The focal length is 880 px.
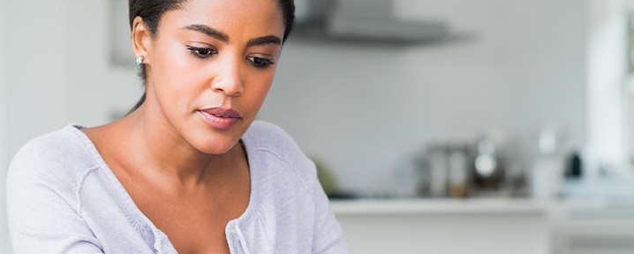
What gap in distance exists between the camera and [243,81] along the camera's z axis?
962mm

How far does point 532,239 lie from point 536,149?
6.60 ft

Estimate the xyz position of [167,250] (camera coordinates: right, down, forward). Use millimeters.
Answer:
(-174, 144, 1023)

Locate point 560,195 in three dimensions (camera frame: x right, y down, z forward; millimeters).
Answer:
(1345, 379, 4825)

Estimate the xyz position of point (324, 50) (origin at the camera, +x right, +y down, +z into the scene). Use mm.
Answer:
(40, -434, 4945)

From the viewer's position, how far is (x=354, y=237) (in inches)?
127

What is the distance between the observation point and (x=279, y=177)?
125 cm

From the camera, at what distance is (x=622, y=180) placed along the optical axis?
5016 mm

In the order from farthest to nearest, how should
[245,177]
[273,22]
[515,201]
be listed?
1. [515,201]
2. [245,177]
3. [273,22]

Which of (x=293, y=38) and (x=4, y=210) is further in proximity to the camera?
(x=293, y=38)

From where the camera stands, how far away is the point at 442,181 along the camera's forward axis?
5.05m

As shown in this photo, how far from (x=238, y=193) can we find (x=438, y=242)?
2.24m

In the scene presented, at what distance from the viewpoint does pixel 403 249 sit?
3.28m

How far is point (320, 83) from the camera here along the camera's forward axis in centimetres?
490

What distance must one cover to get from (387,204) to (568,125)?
8.36ft

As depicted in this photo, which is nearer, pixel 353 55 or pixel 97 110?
pixel 97 110

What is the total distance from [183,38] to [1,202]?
224cm

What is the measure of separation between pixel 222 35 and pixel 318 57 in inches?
157

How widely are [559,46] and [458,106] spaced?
726 millimetres

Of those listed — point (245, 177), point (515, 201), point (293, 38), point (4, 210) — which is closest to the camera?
point (245, 177)

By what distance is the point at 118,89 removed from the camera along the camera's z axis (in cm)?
307

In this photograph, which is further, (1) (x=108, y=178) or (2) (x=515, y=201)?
(2) (x=515, y=201)

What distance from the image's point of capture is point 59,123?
10.00 feet
